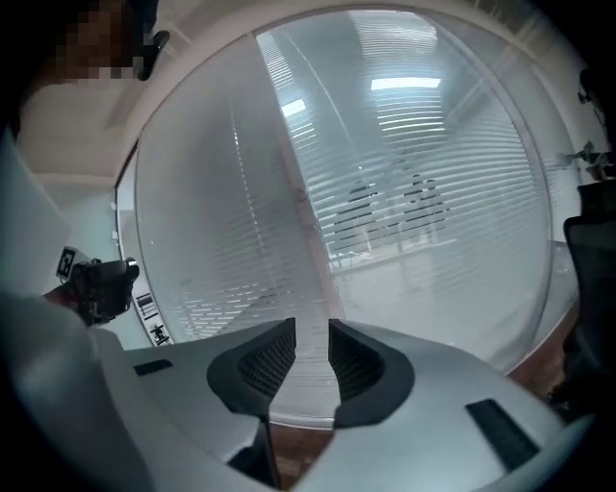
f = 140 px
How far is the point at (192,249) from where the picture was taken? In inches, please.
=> 18.9
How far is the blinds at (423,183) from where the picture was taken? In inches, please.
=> 11.4
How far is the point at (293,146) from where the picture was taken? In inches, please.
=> 13.5
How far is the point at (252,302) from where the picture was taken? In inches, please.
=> 17.5
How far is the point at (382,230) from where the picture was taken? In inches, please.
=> 12.9
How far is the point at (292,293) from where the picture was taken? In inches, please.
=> 16.0
